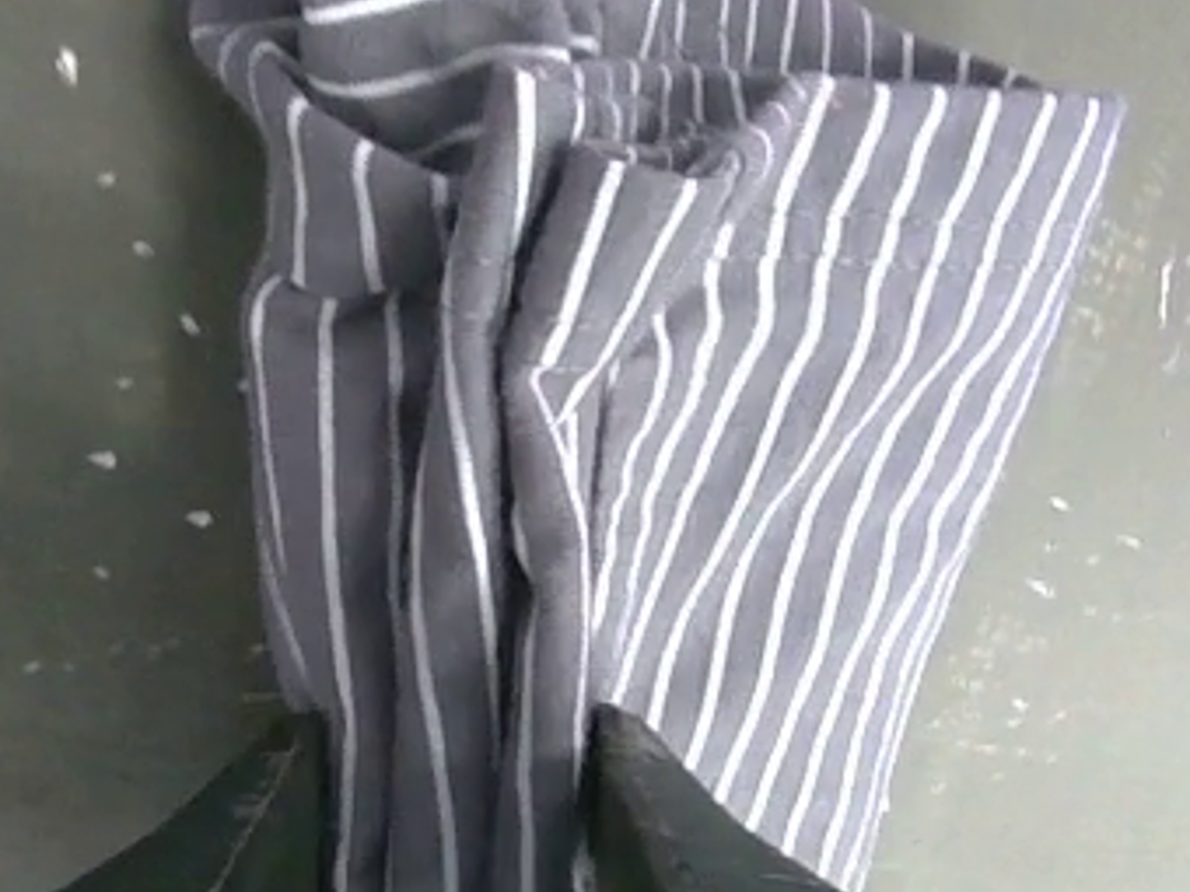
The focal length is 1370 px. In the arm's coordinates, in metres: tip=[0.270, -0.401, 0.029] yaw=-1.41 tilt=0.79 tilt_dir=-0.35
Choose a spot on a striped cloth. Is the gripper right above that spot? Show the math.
Striped cloth: pixel (652, 306)
Going straight down, the gripper lands at: (457, 744)
Error right in the image ≈ 0.007 m
Error up in the image ≈ 0.047 m
Image right, in the arm's axes = (cos(yaw), sin(yaw)) = (cos(-1.41), sin(-1.41)) = (0.160, -0.987)
Image up, in the arm's axes = (-sin(yaw), cos(yaw)) = (0.987, 0.160)
Move = error right × image right + error up × image up = 0.007 × (0.160, -0.987) + 0.047 × (0.987, 0.160) = (0.048, 0.001) m
New position = tip + move = (0.270, -0.401) + (0.048, 0.001) = (0.318, -0.400) m
Distance to move = √(0.048² + 0.001²) = 0.048 m
Lined up (within 0.02 m)? 0.048 ≥ 0.02, so no
